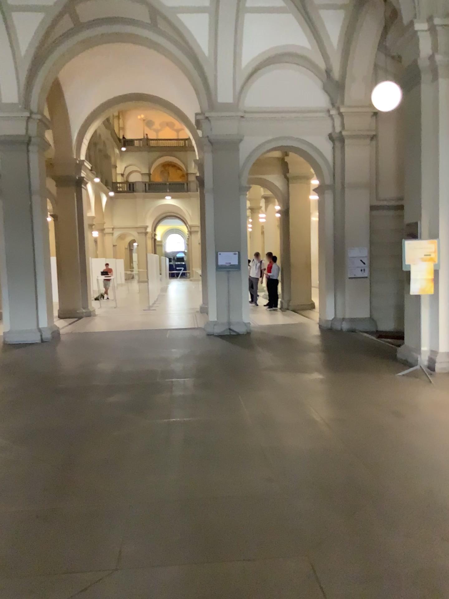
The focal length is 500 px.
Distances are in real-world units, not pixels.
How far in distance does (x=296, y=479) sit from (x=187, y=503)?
0.83 meters

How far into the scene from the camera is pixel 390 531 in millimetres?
2885

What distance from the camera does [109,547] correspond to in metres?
2.79

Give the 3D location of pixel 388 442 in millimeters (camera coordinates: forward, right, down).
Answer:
(4227, 1405, 1273)

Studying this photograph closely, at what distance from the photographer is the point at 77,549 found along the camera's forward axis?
2783mm

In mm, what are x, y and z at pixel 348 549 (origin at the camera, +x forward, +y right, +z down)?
(2713, 684, 1406)

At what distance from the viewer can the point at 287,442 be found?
4320mm

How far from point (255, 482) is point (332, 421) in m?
1.50

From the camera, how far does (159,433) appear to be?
15.2 ft

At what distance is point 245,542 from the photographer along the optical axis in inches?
110

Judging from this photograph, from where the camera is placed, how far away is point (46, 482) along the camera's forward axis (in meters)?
3.65

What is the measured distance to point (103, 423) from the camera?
4.88 meters

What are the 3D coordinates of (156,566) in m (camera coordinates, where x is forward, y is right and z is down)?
(2.61, -0.35, 1.44)

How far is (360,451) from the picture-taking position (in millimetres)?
4047
